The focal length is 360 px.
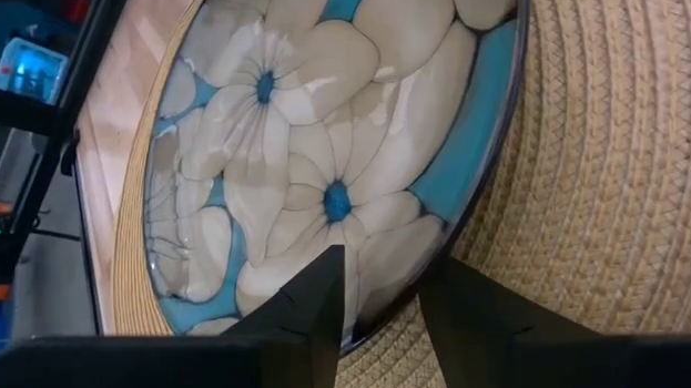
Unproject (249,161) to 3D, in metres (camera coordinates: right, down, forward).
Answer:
(-0.048, -0.016, 0.178)

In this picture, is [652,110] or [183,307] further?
[183,307]

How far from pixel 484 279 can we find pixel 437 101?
0.203ft

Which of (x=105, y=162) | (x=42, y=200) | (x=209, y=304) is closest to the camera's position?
(x=209, y=304)

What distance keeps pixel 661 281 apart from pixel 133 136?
369 mm

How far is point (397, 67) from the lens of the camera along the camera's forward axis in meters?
0.131

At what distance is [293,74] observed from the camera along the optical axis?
0.556 ft

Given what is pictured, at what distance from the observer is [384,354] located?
0.389ft

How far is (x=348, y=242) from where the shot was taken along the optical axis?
0.130m

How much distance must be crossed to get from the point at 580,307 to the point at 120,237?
323mm

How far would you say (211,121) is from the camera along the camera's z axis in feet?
0.665

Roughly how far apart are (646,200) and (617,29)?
47 mm

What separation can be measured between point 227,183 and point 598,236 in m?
0.157

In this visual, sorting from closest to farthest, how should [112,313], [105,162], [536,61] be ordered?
[536,61] → [112,313] → [105,162]

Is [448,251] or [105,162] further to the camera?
[105,162]

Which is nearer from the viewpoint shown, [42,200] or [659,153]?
[659,153]

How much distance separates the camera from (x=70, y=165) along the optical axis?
472 millimetres

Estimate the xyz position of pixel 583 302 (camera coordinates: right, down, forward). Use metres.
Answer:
(0.058, 0.026, 0.087)

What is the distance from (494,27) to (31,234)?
71.9 cm

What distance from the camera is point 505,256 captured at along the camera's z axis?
0.102 m

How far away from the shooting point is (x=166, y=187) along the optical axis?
213 mm

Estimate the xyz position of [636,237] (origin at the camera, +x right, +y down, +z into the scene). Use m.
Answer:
(0.068, 0.010, 0.083)

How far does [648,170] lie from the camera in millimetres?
85
